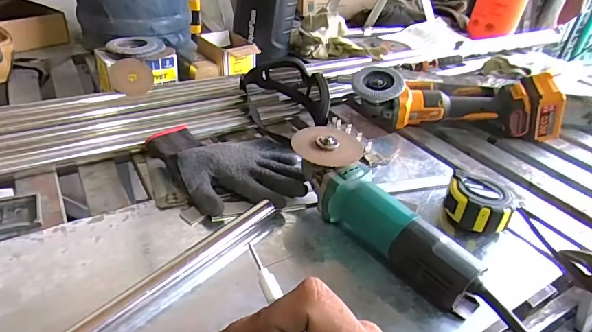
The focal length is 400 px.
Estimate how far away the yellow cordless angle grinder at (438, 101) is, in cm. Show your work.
Edges: (358, 97), (565, 104)
True size: about 38.8 cm
Apparent size = sqrt((565 - 358)^2 + (104 - 97)^2) = 207 px
Distance = focal length * true size / apparent size = 400 * 38.8 / 207 = 75.0 cm
